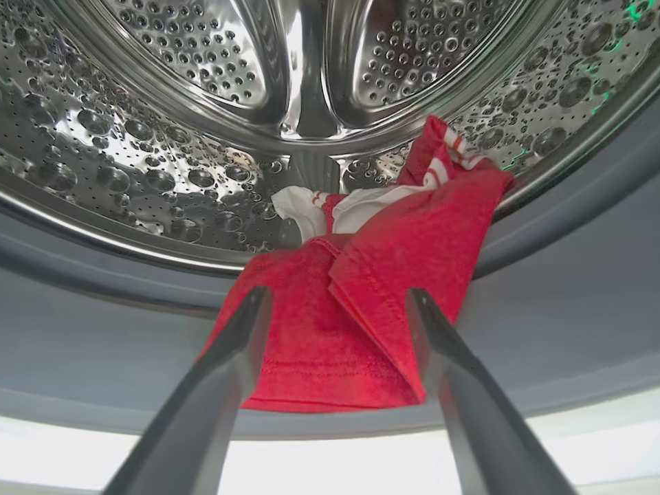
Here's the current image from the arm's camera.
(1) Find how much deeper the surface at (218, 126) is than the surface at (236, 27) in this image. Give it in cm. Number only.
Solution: 5.5
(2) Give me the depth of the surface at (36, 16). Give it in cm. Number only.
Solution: 29.2
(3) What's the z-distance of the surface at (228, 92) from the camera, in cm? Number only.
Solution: 38.5
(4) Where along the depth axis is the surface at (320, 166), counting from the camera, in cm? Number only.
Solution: 40.1
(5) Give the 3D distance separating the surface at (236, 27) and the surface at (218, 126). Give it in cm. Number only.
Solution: 10.2
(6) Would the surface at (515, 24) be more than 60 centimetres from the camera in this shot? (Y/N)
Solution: N
